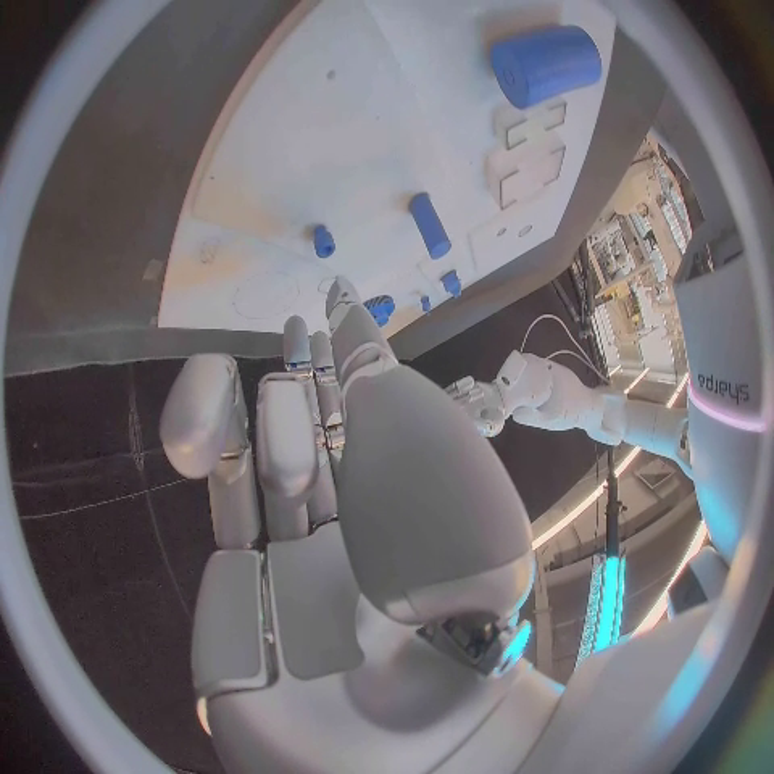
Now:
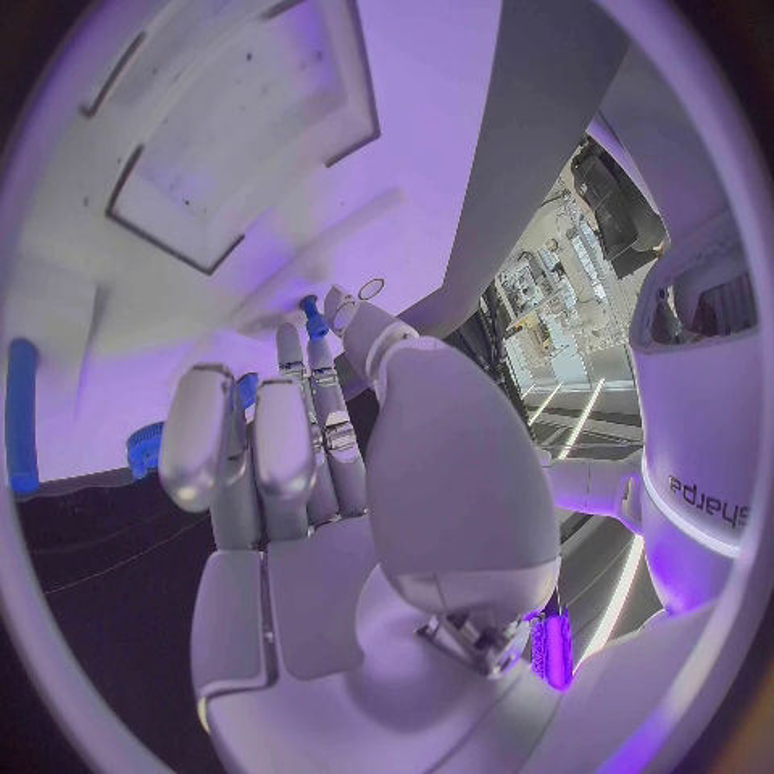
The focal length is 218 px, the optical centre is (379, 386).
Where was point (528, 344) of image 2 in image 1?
[617, 316]
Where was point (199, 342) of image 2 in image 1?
[452, 240]
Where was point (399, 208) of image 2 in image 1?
[546, 195]
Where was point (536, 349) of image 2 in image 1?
[625, 323]
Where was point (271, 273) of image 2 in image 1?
[497, 215]
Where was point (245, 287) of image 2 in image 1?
[486, 219]
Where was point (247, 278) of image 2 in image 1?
[489, 214]
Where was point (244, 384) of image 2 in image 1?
[452, 275]
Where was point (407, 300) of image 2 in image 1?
[533, 244]
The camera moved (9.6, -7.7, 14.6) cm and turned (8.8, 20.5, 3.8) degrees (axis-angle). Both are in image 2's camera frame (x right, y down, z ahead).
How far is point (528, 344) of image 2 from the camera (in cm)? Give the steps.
Same point in image 1: (617, 316)
Lens distortion: too large to triangulate
Estimated depth ≈ 304.4 cm
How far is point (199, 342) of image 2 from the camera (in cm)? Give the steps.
Same point in image 1: (452, 240)
Lens distortion: too large to triangulate
Estimated depth ≈ 10.1 cm
